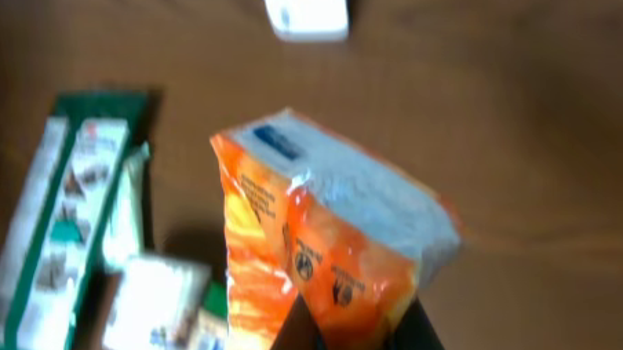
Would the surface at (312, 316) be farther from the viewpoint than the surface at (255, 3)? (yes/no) no
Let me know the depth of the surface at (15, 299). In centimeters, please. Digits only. 48.8
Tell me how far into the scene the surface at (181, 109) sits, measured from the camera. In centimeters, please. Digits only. 53.3
